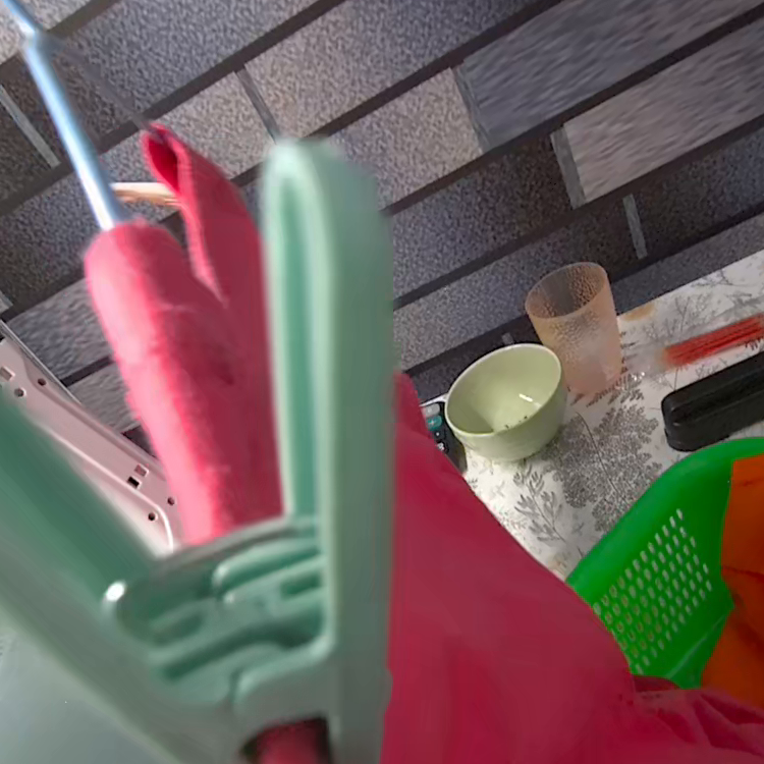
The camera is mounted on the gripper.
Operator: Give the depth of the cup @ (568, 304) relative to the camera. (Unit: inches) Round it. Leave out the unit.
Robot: 26
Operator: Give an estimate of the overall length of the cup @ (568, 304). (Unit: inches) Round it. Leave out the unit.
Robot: 5
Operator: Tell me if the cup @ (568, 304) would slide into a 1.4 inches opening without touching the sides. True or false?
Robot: false
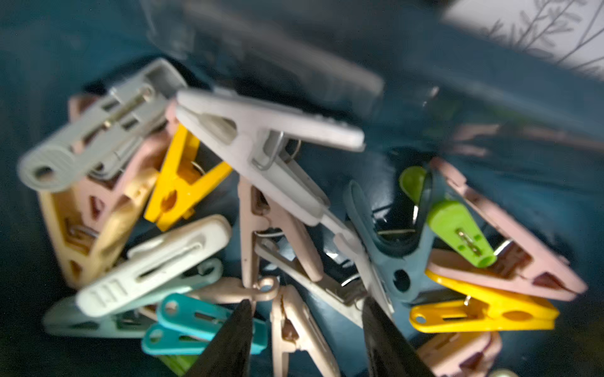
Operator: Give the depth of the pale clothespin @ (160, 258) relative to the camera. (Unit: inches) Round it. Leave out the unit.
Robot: 3
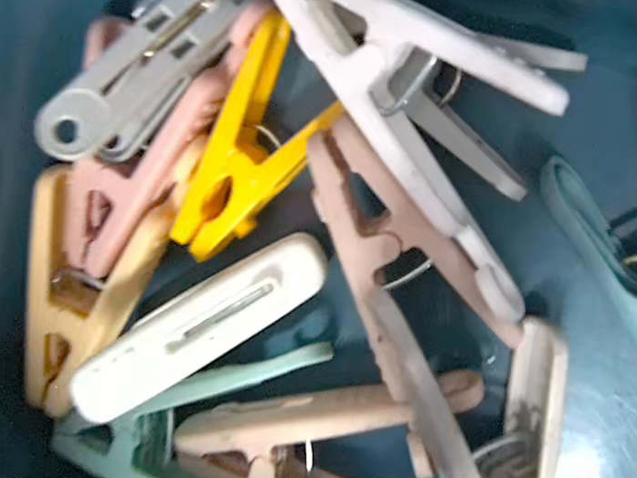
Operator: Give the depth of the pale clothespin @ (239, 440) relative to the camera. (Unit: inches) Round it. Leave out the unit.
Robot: 6
